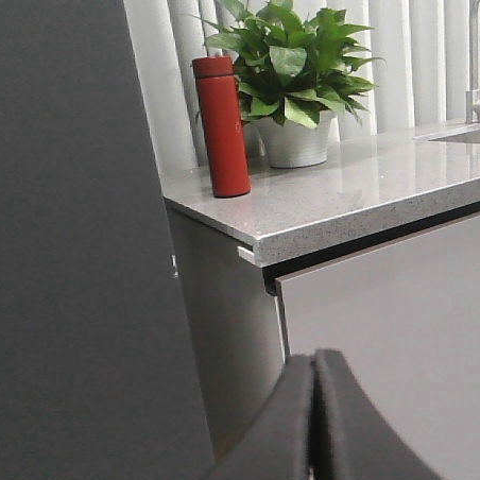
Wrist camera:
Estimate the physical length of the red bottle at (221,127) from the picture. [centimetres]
22.4 cm

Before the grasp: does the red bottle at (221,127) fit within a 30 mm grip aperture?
No

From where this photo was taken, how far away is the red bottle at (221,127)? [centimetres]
84.9 cm

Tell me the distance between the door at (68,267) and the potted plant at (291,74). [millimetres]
568 mm

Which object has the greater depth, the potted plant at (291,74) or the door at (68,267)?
The potted plant

